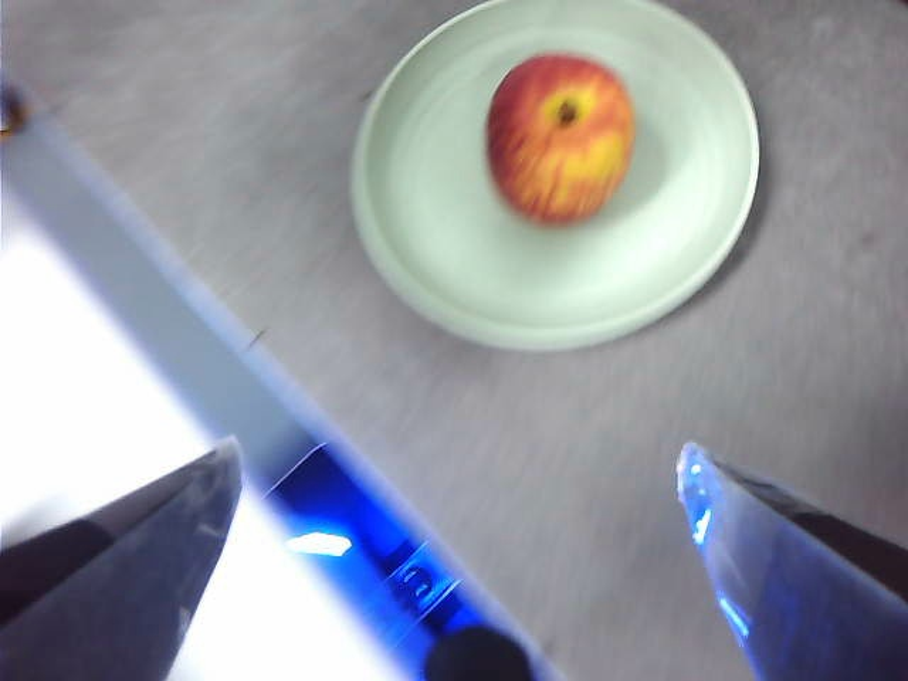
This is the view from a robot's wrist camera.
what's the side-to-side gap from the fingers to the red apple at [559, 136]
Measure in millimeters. right 41 millimeters
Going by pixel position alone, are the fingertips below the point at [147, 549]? nope
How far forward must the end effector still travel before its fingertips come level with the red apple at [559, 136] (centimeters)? ~17.0 centimeters
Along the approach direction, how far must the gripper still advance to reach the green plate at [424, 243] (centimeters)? ~22.9 centimeters
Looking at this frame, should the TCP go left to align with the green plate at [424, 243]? yep
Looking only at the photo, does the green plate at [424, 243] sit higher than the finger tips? yep
